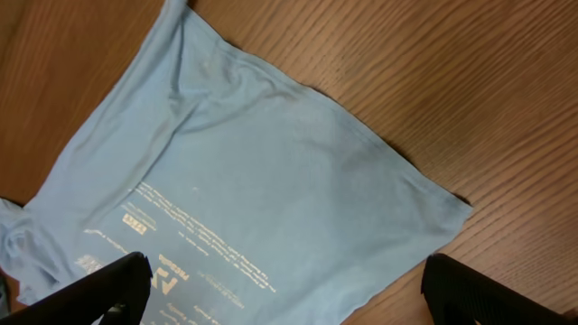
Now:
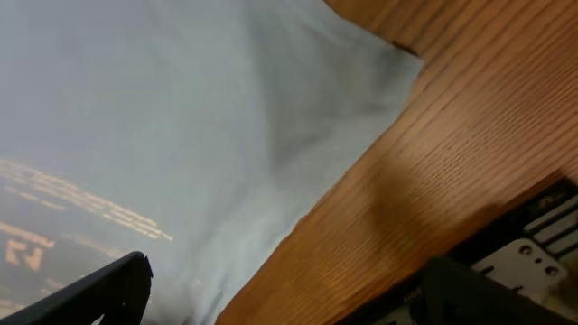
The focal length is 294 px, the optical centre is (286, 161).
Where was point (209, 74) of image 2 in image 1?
[337, 192]
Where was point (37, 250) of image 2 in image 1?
[174, 279]
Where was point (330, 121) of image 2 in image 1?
[408, 233]
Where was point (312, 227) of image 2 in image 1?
[381, 303]
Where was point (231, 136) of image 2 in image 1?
[340, 230]
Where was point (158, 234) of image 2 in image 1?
[266, 285]
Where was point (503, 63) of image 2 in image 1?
[525, 219]
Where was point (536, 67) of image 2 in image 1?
[547, 225]
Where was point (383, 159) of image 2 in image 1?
hidden
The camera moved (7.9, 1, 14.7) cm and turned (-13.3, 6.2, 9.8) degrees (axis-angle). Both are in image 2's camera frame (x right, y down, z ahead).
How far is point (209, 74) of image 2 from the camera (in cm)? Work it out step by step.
Match in image 1: (337, 192)
Lens distortion: small
With the camera's turn undone = (337, 192) rotated by (13.3, -6.2, -9.8) degrees = (304, 117)
Shift in x = 304 − 209 = 95 px
Pixels from centre = 304 − 286 = 18 px
Depth = (focal length × move right − pixels from centre × move ahead) / shift = (294 × 7.9 − 18 × 14.7) / 95 = (2322.6 − 264.6) / 95 = 2058 / 95 = 21.7 cm
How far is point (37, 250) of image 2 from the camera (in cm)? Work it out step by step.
Match in image 1: (174, 279)
Lens distortion: small
With the camera's turn undone = (174, 279) rotated by (13.3, -6.2, -9.8) degrees = (161, 228)
Shift in x = 161 − 37 = 124 px
Pixels from centre = 161 − 286 = -125 px
Depth = (focal length × move right − pixels from centre × move ahead) / shift = (294 × 7.9 − (-125) × 14.7) / 124 = (2322.6 − (-1837.5)) / 124 = 4160.1 / 124 = 33.5 cm
